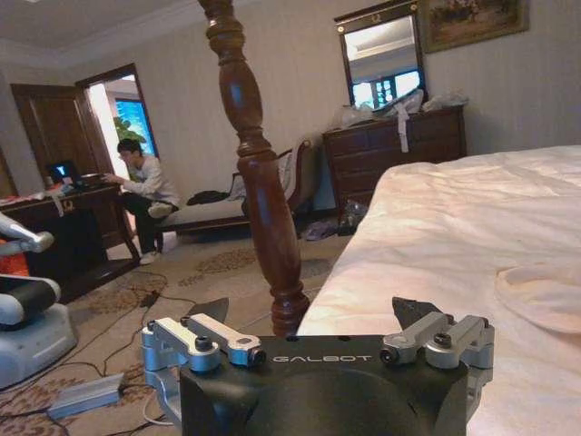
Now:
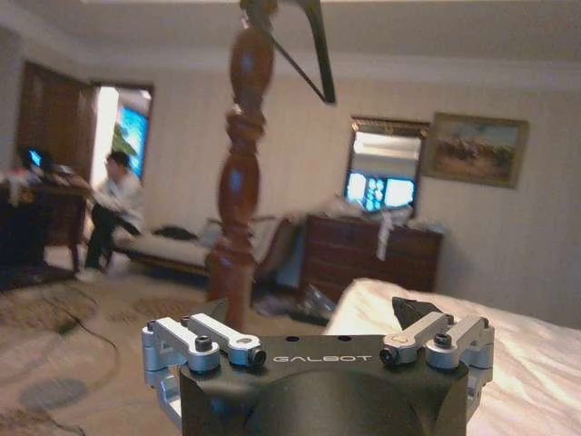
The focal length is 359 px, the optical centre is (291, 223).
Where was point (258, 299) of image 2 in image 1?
[302, 228]
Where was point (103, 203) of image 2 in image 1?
[137, 189]
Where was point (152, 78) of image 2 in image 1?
[131, 60]
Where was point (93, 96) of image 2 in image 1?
[85, 98]
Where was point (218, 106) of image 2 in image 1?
[200, 59]
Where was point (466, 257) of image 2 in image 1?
[492, 121]
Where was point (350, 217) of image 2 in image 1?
[364, 121]
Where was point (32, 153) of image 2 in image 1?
[57, 167]
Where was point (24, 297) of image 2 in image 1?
[106, 290]
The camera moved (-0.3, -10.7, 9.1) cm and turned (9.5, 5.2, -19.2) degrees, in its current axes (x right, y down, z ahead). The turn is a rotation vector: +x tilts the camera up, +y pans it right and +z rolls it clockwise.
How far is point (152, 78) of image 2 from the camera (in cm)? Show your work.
Match in image 1: (131, 60)
Lens distortion: small
Without the rotation = (131, 60) rotated by (-9.5, -5.2, 19.2) degrees = (156, 76)
Shift in x = 156 - 152 = 4 px, too small to triangulate
Depth by eye: about 415.2 cm
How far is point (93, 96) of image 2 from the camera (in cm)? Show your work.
Match in image 1: (85, 98)
Lens distortion: small
Without the rotation = (85, 98) rotated by (-9.5, -5.2, 19.2) degrees = (97, 92)
Shift in x = 97 - 93 = 4 px, too small to triangulate
Depth by eye: about 434.0 cm
